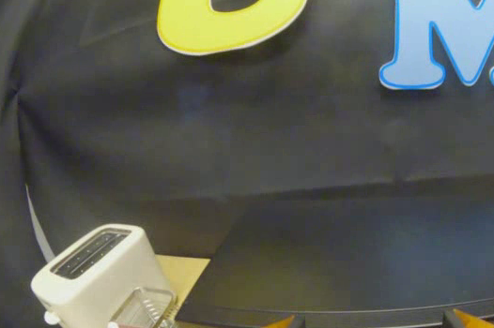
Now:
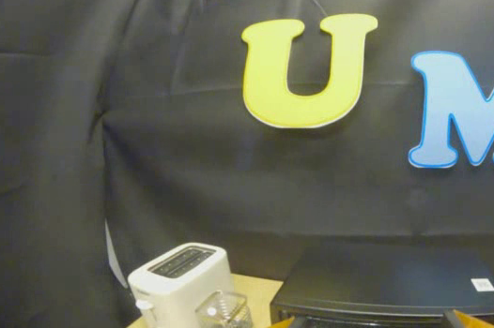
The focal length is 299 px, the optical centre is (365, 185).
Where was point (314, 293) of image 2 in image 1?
[248, 291]
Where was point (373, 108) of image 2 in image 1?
[327, 22]
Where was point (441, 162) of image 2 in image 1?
[424, 81]
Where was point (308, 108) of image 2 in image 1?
[238, 24]
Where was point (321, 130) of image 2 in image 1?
[260, 52]
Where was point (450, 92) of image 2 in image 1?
out of view
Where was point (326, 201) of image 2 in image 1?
[270, 146]
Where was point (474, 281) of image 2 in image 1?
out of view
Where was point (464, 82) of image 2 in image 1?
out of view
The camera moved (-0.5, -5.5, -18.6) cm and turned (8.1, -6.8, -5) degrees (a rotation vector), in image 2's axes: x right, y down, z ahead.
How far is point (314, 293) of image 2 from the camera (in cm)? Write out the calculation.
Match in image 1: (248, 291)
Lens distortion: too large to triangulate
Depth ≈ 39.5 cm
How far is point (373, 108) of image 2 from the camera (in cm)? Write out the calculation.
Match in image 1: (327, 22)
Lens distortion: too large to triangulate
Depth ≈ 63.3 cm
